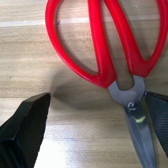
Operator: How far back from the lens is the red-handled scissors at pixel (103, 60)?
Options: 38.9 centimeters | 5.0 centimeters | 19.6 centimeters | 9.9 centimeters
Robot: 9.9 centimeters
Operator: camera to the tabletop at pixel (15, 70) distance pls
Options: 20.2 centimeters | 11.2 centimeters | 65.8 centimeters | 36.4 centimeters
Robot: 11.2 centimeters
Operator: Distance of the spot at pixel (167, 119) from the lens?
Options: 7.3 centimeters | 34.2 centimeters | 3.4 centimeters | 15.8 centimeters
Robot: 7.3 centimeters
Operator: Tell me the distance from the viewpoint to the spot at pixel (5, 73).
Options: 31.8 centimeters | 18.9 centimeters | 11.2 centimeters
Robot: 11.2 centimeters
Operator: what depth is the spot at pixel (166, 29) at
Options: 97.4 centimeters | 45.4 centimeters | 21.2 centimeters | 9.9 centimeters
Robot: 9.9 centimeters
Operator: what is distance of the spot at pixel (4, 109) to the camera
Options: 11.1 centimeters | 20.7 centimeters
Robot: 11.1 centimeters
